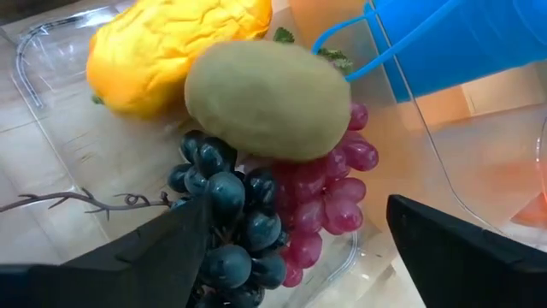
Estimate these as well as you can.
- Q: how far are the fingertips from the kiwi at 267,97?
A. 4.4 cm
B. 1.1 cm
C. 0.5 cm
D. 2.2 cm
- A. 4.4 cm
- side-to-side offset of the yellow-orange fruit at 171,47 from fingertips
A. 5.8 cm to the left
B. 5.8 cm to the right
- A. 5.8 cm to the left
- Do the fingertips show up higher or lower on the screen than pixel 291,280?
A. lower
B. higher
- B. higher
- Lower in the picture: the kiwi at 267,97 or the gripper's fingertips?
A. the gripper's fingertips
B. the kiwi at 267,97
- A. the gripper's fingertips
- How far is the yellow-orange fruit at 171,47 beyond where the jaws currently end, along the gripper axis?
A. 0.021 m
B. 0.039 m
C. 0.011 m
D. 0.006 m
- B. 0.039 m
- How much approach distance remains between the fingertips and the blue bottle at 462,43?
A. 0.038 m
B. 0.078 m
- A. 0.038 m
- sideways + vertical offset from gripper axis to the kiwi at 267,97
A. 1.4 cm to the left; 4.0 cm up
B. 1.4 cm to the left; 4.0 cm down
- A. 1.4 cm to the left; 4.0 cm up
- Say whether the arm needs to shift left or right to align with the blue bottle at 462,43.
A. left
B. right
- B. right
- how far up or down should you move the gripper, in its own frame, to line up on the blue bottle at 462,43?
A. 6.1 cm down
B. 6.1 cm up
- B. 6.1 cm up
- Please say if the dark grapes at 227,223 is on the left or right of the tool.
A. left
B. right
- A. left
